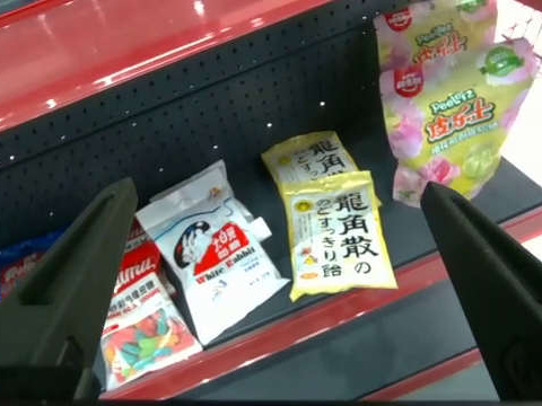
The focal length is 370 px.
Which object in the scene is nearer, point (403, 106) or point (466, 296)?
point (466, 296)

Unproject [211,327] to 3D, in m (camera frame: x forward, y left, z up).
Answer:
(0.470, 0.077, -0.161)

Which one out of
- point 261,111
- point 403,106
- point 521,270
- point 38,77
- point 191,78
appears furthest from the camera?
point 261,111

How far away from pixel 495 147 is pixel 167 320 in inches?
18.69

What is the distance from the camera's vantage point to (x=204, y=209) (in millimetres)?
540

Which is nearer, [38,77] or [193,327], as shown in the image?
[38,77]

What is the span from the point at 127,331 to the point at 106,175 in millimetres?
244

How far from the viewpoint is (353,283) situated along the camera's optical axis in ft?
1.510

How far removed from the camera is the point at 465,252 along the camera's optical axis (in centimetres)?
10.7

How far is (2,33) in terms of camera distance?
0.467 feet

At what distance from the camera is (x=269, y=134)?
0.628 m

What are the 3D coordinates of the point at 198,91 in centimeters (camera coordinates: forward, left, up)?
(54.0, 10.7, 16.1)

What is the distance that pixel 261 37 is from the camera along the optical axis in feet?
1.697

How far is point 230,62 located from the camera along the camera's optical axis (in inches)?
20.78

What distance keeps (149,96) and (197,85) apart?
0.069 metres

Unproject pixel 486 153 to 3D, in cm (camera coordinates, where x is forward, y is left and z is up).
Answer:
(49.2, -27.5, 6.2)

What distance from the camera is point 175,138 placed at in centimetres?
57.5

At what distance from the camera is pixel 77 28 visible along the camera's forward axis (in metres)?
0.148

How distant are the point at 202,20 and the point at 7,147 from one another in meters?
0.471

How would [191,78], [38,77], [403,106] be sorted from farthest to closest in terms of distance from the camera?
1. [191,78]
2. [403,106]
3. [38,77]

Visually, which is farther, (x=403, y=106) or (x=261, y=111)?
(x=261, y=111)

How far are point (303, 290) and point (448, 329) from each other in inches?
19.67

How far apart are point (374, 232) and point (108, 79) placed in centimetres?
40.8
